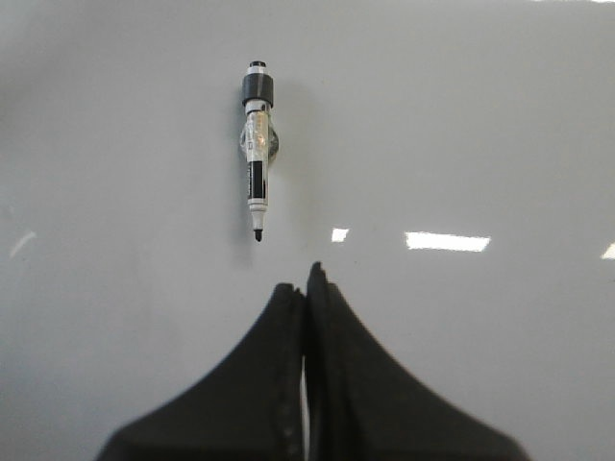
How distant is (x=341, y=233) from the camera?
37.4cm

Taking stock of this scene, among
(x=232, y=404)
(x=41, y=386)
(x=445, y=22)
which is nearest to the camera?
(x=232, y=404)

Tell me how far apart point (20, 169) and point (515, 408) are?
1.385 feet

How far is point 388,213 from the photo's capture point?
37.6 centimetres

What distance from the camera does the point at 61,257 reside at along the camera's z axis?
36.8cm

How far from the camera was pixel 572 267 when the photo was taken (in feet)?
1.207

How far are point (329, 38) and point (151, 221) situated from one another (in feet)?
0.691

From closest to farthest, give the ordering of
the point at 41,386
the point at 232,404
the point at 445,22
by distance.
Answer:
1. the point at 232,404
2. the point at 41,386
3. the point at 445,22

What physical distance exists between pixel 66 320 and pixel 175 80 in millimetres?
207

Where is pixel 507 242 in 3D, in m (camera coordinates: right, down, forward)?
(0.157, 0.026, 0.372)

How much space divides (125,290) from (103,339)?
40 mm

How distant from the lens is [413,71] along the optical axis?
39.7 cm

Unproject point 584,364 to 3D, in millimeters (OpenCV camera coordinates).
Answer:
(207, 116, 355)

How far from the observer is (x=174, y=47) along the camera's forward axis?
0.397 m

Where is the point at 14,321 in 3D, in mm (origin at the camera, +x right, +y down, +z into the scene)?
(-223, 85, 361)

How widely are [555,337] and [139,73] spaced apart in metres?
0.389

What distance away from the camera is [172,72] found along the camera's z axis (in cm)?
39.2

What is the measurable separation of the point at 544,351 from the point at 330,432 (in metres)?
0.338

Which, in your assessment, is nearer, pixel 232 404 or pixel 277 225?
pixel 232 404

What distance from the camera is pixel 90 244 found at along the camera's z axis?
14.55 inches

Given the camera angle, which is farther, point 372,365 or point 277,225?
point 277,225

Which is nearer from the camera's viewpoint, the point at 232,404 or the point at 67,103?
the point at 232,404

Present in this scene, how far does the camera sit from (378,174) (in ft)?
1.253
